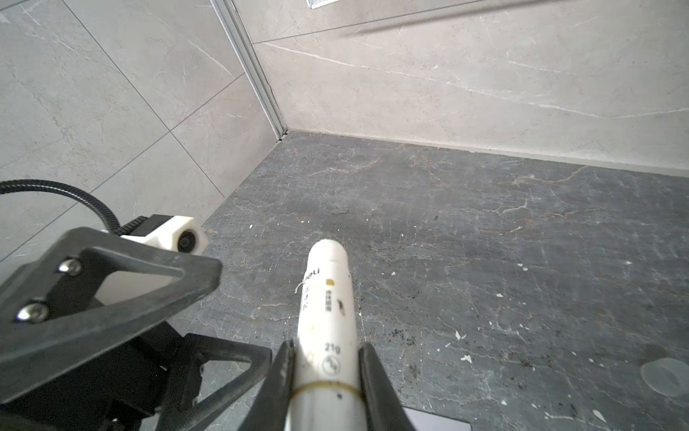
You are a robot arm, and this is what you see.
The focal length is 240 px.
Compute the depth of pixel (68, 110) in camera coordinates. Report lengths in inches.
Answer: roughly 17.6 inches
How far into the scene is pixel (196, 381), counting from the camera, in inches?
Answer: roughly 6.8 inches
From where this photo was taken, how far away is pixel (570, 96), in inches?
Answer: roughly 14.6 inches
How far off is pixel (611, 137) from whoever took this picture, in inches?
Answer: roughly 14.8 inches
